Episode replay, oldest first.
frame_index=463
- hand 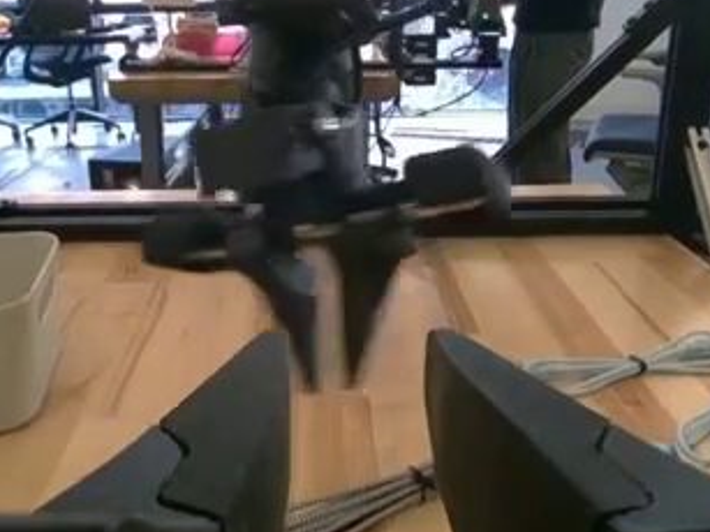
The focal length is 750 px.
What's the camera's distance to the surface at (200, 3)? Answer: Relative to the camera, the surface at (200, 3) sits at a depth of 77.5 in.
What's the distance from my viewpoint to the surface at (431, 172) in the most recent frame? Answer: The distance between the camera and the surface at (431, 172) in the most recent frame comes out to 13.2 in.
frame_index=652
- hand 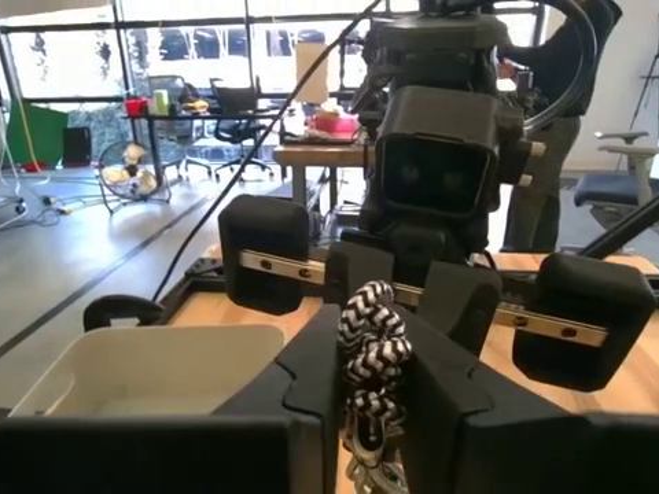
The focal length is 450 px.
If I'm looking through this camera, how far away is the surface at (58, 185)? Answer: Measured from the camera, the surface at (58, 185) is 153.2 in away.
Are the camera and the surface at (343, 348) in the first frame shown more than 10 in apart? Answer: yes
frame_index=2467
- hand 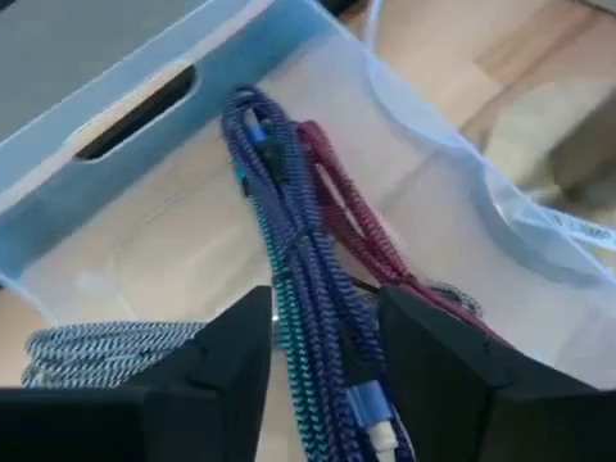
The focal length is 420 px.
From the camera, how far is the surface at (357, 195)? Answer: The distance between the camera and the surface at (357, 195) comes out to 6.8 in.
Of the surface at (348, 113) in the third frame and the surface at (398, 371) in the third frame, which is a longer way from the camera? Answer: Comparing how far the surface at (348, 113) in the third frame and the surface at (398, 371) in the third frame are from the camera, the farther is the surface at (348, 113) in the third frame.
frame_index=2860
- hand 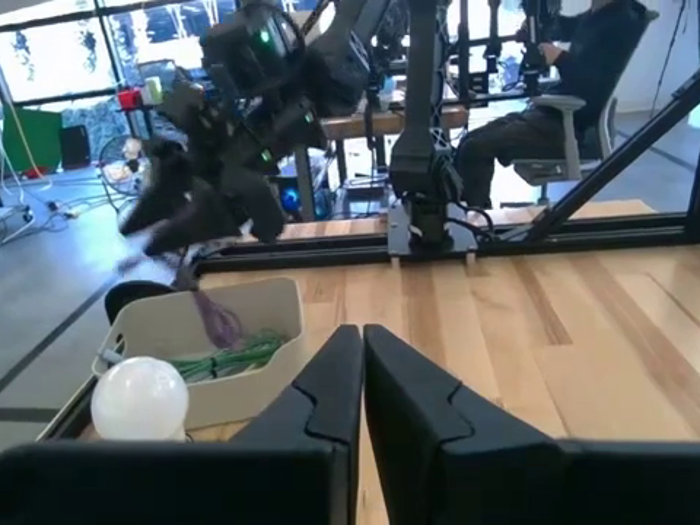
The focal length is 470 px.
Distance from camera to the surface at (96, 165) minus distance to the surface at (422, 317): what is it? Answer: Taking the surface at (422, 317) as the reference, the surface at (96, 165) is farther away by 129.9 in.
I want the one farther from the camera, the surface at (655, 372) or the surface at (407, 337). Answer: Between the surface at (655, 372) and the surface at (407, 337), the more distant from the lens is the surface at (407, 337).
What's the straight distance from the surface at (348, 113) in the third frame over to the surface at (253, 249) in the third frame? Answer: The vector from the surface at (348, 113) in the third frame to the surface at (253, 249) in the third frame has a length of 3.4 in.
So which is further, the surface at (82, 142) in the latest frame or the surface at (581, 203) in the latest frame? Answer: For the surface at (82, 142) in the latest frame versus the surface at (581, 203) in the latest frame, the deeper object is the surface at (82, 142) in the latest frame.
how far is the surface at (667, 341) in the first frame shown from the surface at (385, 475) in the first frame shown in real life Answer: Taking depth into account, the surface at (385, 475) in the first frame shown and the surface at (667, 341) in the first frame shown are 10.1 in apart.
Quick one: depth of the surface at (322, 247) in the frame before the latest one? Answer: The surface at (322, 247) in the frame before the latest one appears at a camera distance of 5.5 in.
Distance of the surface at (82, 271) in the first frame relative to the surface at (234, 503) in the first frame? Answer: The distance separating the surface at (234, 503) in the first frame and the surface at (82, 271) in the first frame is roughly 25.2 in.
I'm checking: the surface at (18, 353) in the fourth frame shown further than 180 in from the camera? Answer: no
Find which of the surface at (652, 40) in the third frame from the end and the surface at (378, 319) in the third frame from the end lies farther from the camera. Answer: Of the surface at (652, 40) in the third frame from the end and the surface at (378, 319) in the third frame from the end, the more distant from the viewpoint is the surface at (652, 40) in the third frame from the end.
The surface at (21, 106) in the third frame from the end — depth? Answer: Relative to the camera, the surface at (21, 106) in the third frame from the end sits at a depth of 141.6 in.
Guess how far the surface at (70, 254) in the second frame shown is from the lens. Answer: The surface at (70, 254) in the second frame shown has a depth from the camera of 116.2 in.
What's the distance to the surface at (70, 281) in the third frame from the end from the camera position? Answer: The distance between the camera and the surface at (70, 281) in the third frame from the end comes out to 100.6 in.
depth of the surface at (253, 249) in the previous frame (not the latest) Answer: Judging by eye, the surface at (253, 249) in the previous frame (not the latest) is 7.8 in from the camera.
